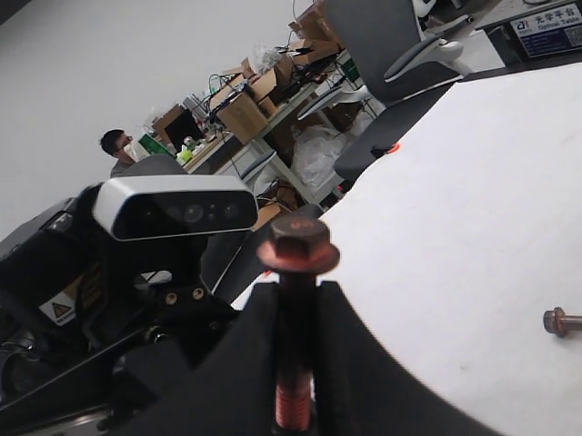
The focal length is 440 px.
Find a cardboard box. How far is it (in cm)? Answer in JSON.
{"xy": [243, 118], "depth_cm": 240.4}
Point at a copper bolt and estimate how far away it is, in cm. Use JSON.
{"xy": [300, 252], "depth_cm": 9.6}
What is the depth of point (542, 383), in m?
0.282
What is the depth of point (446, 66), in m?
1.563
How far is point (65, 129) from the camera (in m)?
3.402
